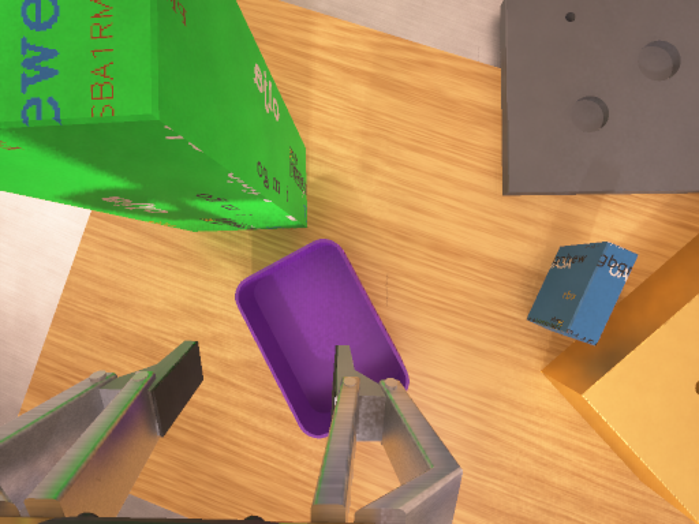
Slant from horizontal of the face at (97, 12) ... 0°
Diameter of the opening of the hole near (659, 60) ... 2.7cm
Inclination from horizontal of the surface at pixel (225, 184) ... 90°
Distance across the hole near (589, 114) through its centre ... 2.4cm
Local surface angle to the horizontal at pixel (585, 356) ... 90°
